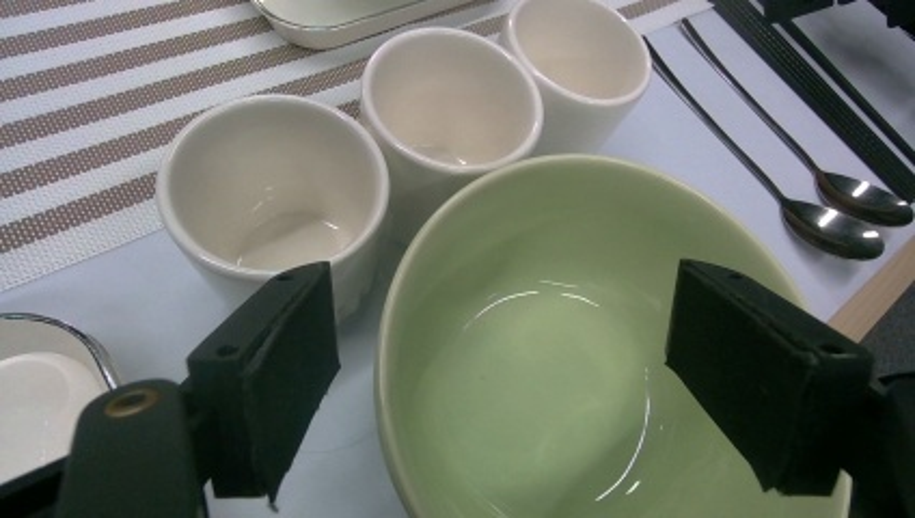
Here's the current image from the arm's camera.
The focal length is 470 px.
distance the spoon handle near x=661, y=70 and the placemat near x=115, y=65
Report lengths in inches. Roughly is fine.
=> 12
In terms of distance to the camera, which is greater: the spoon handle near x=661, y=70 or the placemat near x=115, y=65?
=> spoon handle
